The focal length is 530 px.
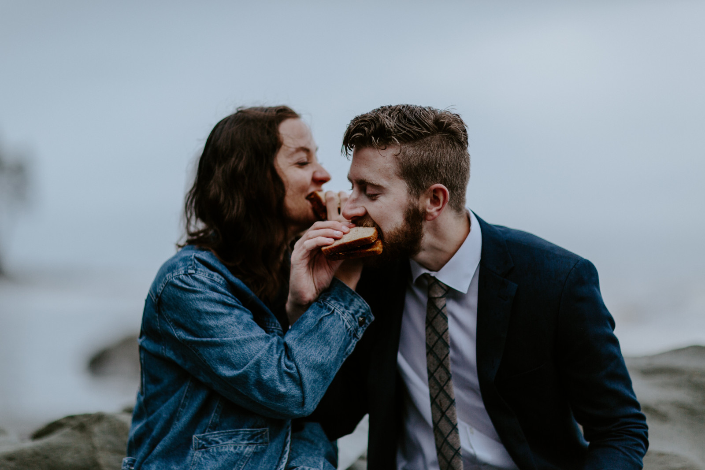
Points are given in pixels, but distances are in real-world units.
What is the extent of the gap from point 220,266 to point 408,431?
1.29 m

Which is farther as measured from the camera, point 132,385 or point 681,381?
point 132,385

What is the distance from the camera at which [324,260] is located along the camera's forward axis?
2617mm

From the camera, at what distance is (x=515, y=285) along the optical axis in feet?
8.02

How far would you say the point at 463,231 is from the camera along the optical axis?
8.81ft

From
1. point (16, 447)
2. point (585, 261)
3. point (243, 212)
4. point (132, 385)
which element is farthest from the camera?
point (132, 385)

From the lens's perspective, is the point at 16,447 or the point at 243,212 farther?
the point at 16,447

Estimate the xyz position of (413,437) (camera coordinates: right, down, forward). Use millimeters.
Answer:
(317, 1042, 2729)

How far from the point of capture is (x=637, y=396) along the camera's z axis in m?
4.42

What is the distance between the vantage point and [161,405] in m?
2.56

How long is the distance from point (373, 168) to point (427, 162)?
269mm

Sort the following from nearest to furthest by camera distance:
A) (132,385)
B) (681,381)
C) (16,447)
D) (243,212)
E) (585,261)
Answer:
(585,261)
(243,212)
(16,447)
(681,381)
(132,385)

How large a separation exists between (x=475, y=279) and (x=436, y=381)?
53 centimetres

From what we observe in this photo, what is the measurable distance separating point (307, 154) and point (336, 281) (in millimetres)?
875

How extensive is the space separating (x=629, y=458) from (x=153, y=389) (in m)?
2.18

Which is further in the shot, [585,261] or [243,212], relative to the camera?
[243,212]

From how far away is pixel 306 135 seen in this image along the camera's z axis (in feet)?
10.1

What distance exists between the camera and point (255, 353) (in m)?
2.29

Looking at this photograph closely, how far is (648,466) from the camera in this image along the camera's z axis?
354 centimetres

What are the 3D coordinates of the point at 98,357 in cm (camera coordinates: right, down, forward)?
(-412, 198, 860)

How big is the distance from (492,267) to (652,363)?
11.1 feet

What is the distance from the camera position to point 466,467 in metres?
2.55

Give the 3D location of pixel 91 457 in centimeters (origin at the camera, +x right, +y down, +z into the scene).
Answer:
(-185, 158, 375)
